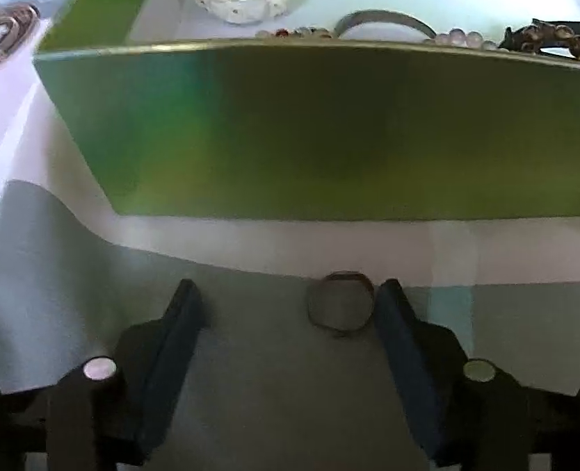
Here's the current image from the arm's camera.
### What's the distance to the surface at x=140, y=67 from the camera position?
~8.4 centimetres.

### is the surface at x=152, y=5 behind the surface at x=393, y=289 depth-wise
Reply YES or NO.
YES.

### depth from camera for the surface at x=524, y=309
~12.5 centimetres.

